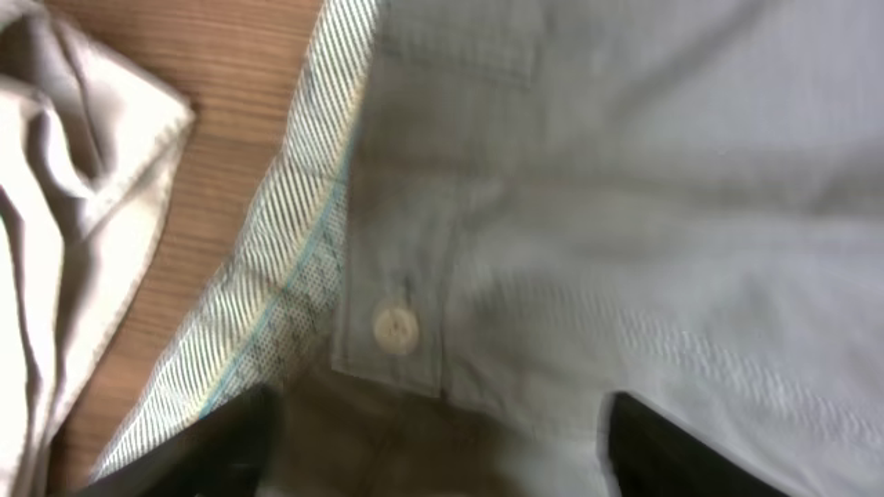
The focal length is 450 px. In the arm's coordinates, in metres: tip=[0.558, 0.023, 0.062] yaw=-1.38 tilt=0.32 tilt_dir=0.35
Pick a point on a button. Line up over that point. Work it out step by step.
Button: pixel (397, 333)
Where the gripper would land: (449, 320)
Offset right in the picture ≈ -0.018 m
Offset up in the picture ≈ -0.005 m
Picture right, in the arm's axes = (cos(yaw), sin(yaw)) = (cos(-1.38), sin(-1.38)) = (0.190, -0.982)
Picture up, in the arm's axes = (-sin(yaw), cos(yaw)) = (0.982, 0.190)
Move = offset right × picture right + offset up × picture up = -0.018 × (0.190, -0.982) + (-0.005) × (0.982, 0.190) = (-0.008, 0.017) m
Target = tip + move = (0.558, 0.023) + (-0.008, 0.017) = (0.550, 0.040) m
Length of the move = √((-0.008)² + 0.017²) = 0.019 m
Already lined up (within 0.02 m)? 0.019 < 0.02, so yes
